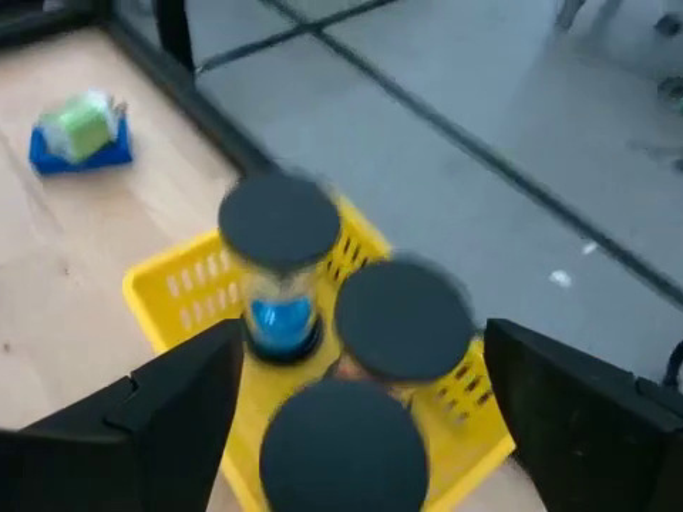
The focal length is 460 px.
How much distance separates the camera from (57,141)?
0.281m

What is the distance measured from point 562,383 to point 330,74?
1.846 m

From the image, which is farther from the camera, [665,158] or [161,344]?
[665,158]

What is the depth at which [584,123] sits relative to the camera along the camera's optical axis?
175.8cm

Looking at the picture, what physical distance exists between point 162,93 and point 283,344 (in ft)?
0.791

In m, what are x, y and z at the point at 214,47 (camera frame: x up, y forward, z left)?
(0.832, 1.807, 0.510)

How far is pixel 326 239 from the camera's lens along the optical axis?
0.547ft

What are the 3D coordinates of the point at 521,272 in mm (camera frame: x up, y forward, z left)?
(-47, 1330, -508)

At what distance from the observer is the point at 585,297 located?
4.277 ft

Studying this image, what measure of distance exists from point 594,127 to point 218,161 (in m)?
1.808

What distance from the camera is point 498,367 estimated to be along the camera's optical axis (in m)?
0.101

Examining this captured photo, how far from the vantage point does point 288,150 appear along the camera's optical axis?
1517mm

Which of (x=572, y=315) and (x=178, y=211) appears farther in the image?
(x=572, y=315)

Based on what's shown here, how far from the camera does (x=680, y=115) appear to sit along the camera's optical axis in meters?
1.843

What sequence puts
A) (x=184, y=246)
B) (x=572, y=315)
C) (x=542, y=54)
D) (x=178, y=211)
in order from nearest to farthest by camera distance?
(x=184, y=246)
(x=178, y=211)
(x=572, y=315)
(x=542, y=54)

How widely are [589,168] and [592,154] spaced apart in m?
0.081

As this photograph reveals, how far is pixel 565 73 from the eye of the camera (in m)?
1.935
